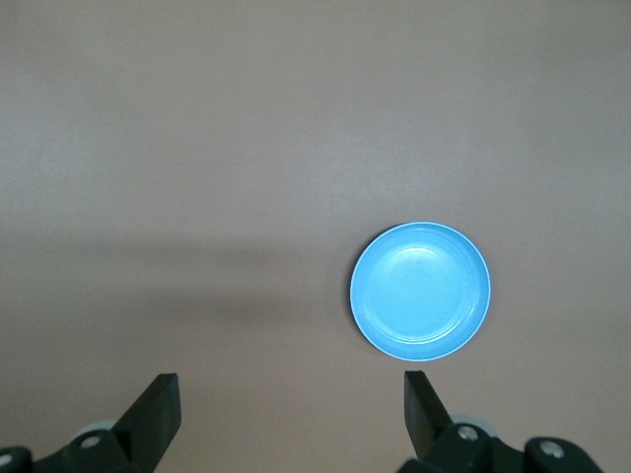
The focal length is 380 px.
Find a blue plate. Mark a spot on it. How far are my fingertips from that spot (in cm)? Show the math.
Where the fingertips would meet: pixel (292, 376), depth ~ 16.4 cm
Blue plate: pixel (419, 281), depth ~ 54.6 cm
Ahead = object depth - fingertip depth = 54.6 - 16.4 = 38.2 cm
Right of the fingertips ~ 15.6 cm
Down from the fingertips ~ 0.2 cm
Straight-line distance = sqrt(ahead**2 + right**2 + down**2) = sqrt(38.2**2 + 15.6**2 + 0.2**2) = 41.3 cm
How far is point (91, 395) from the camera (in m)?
0.55
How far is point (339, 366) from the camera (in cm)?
55.8
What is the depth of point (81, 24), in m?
0.51
